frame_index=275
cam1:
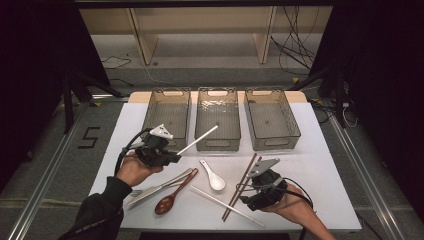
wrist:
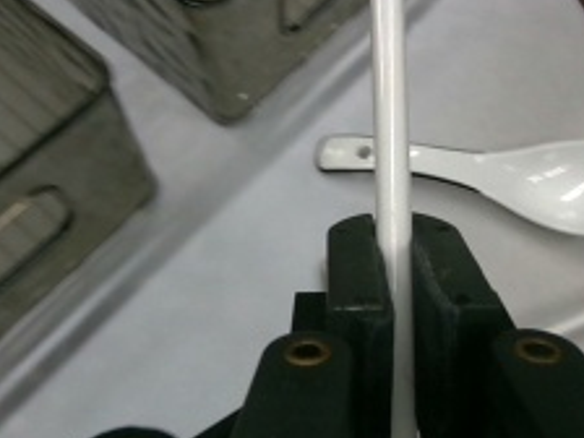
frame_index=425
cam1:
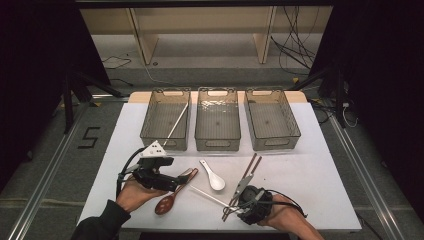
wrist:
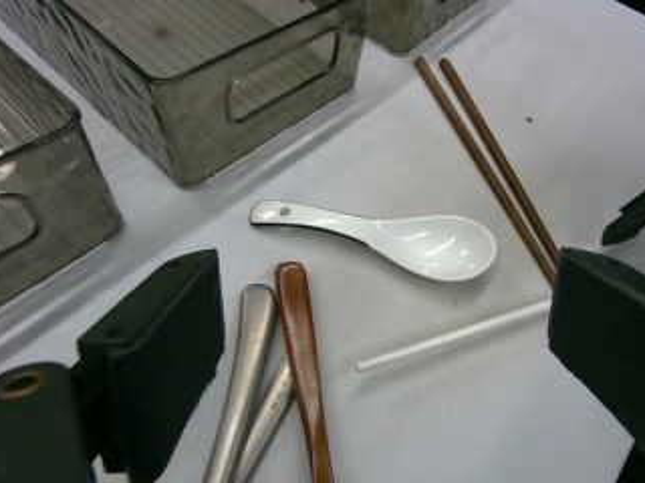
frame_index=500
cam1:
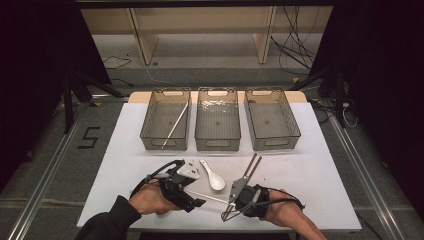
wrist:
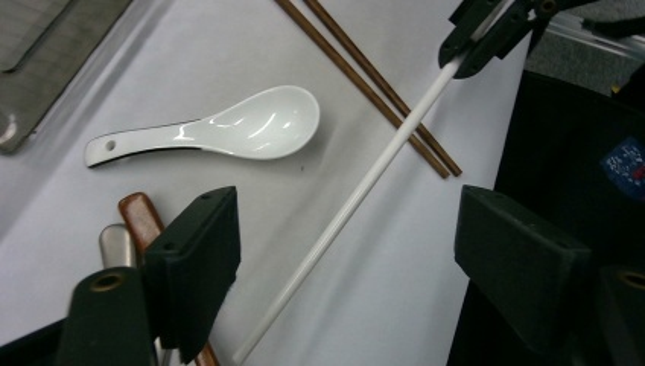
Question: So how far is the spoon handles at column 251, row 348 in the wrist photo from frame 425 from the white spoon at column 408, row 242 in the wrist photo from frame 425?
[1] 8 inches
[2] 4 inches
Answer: [2]

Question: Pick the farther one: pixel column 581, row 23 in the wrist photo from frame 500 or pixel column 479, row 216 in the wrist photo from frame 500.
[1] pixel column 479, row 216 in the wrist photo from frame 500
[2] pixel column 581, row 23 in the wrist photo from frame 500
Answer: [2]

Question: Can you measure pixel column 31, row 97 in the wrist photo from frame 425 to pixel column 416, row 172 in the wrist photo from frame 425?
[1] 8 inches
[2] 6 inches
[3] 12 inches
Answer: [1]

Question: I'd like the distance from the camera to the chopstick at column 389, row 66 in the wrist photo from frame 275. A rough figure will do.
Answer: 4 inches

